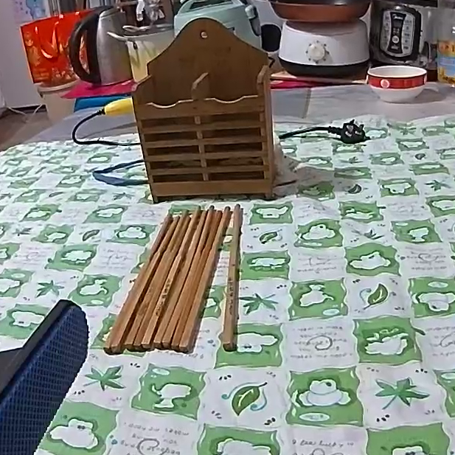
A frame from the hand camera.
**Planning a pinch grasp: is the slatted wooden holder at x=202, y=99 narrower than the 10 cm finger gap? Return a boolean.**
false

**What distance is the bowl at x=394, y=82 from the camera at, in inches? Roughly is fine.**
33 in

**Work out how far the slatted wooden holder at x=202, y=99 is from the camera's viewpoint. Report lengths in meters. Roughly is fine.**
0.48 m

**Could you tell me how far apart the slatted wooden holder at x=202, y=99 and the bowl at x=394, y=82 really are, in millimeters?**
485 mm

